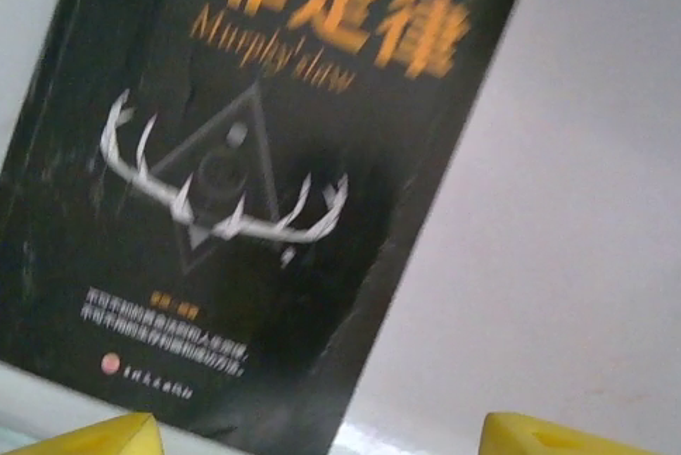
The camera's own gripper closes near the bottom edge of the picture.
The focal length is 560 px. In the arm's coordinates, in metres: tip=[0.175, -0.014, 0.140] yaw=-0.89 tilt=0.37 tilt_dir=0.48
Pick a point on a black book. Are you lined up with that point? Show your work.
Black book: pixel (259, 76)
Spot straight below the gripper: (296, 305)
Offset right in the picture ≈ -0.011 m
Offset up in the picture ≈ 0.081 m
Picture right, in the arm's axes = (cos(yaw), sin(yaw)) = (cos(-0.89), sin(-0.89)) = (0.629, -0.777)
Picture up, in the arm's axes = (-sin(yaw), cos(yaw)) = (0.777, 0.629)
Move = offset right × picture right + offset up × picture up = -0.011 × (0.629, -0.777) + 0.081 × (0.777, 0.629) = (0.056, 0.059) m
Goal = tip + move = (0.175, -0.014) + (0.056, 0.059) = (0.231, 0.045) m
Length of the move = √(0.056² + 0.059²) = 0.081 m
Lined up (within 0.02 m)? 0.081 ≥ 0.02, so no
